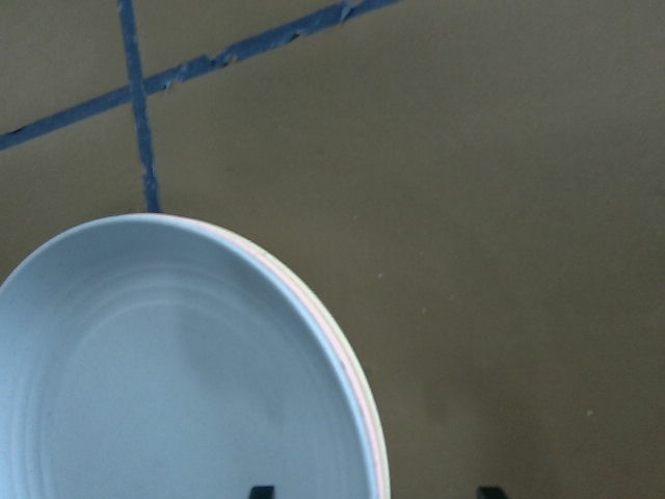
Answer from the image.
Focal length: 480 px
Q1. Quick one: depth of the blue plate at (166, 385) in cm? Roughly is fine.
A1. 23 cm

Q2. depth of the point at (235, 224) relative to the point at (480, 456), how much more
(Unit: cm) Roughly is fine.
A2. 4 cm

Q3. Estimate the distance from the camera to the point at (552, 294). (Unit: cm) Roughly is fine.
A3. 21 cm

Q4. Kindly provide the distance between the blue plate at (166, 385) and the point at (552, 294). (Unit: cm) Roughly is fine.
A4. 18 cm

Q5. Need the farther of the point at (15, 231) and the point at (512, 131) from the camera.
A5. the point at (15, 231)

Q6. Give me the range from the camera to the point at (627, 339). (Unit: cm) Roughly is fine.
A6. 20 cm

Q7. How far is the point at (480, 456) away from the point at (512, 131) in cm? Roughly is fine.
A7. 15 cm

